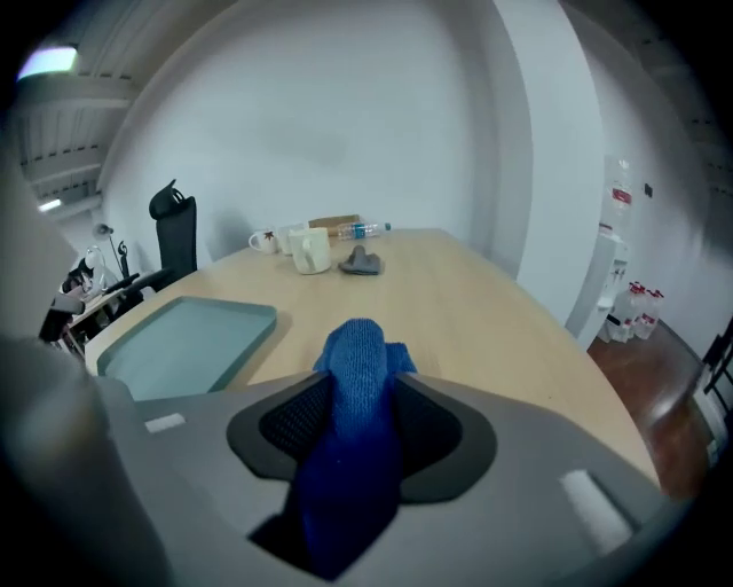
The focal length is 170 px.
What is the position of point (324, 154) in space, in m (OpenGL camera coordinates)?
(-0.194, 0.658, -0.721)

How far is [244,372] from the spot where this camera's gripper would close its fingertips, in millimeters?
121

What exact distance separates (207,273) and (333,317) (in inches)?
22.73

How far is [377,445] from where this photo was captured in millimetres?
75

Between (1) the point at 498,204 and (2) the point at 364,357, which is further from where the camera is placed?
(1) the point at 498,204

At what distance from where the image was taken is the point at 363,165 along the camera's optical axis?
73.0cm

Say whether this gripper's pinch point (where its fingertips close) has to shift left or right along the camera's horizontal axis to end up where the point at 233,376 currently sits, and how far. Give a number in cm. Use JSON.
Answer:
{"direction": "left", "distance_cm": 12.0}

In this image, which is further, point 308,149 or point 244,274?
point 308,149

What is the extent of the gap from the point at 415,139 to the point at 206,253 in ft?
5.222

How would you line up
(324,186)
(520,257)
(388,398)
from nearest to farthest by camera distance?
(388,398) < (520,257) < (324,186)

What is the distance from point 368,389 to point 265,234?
631 mm

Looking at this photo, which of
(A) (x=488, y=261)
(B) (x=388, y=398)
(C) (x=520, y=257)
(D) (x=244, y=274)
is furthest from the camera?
(C) (x=520, y=257)

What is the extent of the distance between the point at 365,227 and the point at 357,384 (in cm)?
63.1

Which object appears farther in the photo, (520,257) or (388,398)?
(520,257)

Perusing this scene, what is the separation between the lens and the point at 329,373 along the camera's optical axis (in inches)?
3.89

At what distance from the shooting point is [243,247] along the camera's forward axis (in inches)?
39.38

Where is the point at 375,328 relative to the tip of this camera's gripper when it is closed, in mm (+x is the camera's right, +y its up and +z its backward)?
(15, 25, -11)

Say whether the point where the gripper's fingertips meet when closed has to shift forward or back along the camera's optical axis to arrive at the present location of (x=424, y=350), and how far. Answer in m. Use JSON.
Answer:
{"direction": "forward", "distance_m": 0.051}

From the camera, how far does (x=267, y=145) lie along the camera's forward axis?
0.711m

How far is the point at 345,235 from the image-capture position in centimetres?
65.8

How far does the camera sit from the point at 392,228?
84.6 cm

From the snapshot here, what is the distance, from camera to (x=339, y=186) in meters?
0.787

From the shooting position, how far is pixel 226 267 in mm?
513

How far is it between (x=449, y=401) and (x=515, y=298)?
0.248 meters

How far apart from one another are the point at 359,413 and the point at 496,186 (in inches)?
41.57

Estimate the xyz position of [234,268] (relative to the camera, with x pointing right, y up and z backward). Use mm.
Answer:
(-425, 60, -488)

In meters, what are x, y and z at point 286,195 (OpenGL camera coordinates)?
(-0.419, 0.500, -0.832)
